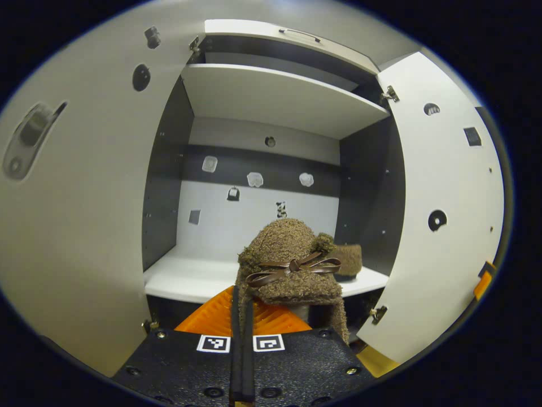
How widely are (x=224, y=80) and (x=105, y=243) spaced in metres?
0.40

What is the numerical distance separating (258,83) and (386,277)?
55.5 cm

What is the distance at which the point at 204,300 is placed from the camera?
8.21 inches

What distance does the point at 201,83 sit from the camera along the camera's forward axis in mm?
298

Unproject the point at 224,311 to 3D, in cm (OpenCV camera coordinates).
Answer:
(-2.6, 7.6, 9.1)

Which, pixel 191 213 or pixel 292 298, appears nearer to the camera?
pixel 292 298

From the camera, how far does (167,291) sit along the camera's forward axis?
0.20 meters

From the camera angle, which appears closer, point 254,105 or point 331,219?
point 254,105

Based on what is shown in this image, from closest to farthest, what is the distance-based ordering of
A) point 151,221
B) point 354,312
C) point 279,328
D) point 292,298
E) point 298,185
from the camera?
point 279,328
point 292,298
point 151,221
point 354,312
point 298,185

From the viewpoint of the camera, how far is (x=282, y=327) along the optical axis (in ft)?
0.26

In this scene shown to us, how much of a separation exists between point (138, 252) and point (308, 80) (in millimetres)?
459

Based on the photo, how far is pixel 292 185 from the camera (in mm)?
536

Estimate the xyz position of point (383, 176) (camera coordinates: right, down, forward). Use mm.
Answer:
(286, -76, 387)

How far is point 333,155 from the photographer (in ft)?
1.88

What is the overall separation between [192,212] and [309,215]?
348 millimetres

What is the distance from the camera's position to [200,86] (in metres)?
0.31

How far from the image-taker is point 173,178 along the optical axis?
1.205ft
